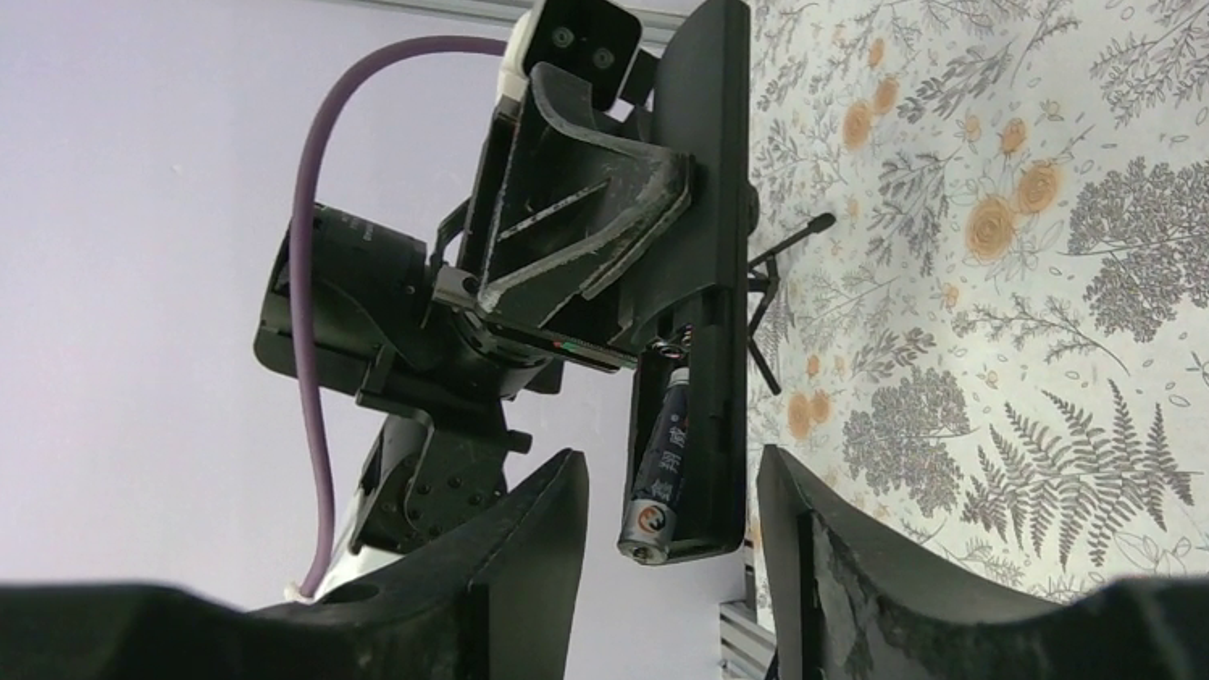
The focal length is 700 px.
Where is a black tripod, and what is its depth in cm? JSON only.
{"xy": [809, 230], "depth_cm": 62.2}
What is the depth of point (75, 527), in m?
0.657
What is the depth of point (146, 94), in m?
0.701
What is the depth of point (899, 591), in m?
0.074
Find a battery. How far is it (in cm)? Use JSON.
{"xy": [652, 499], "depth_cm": 14.0}
